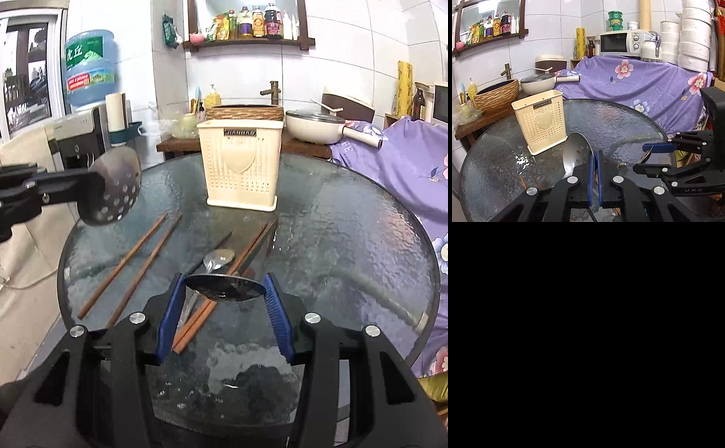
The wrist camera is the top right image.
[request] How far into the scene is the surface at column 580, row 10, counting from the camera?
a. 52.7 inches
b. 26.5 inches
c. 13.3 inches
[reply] a
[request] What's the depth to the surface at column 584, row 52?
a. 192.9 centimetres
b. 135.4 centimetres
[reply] b
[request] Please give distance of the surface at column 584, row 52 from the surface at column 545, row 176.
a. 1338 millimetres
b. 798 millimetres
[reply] a
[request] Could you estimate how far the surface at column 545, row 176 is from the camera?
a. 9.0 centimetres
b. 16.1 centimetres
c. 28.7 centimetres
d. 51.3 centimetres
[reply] c
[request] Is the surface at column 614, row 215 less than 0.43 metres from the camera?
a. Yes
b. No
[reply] a
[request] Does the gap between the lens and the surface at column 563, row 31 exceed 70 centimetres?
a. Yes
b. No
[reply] a
